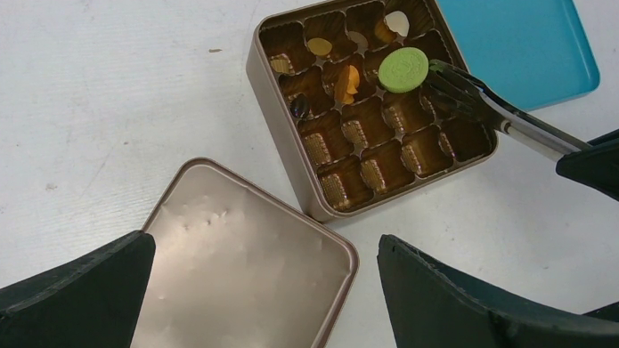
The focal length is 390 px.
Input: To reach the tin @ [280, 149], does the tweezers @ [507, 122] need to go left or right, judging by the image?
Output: left
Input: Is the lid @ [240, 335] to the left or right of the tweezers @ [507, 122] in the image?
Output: left
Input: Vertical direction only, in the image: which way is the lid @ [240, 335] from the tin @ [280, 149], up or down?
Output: down
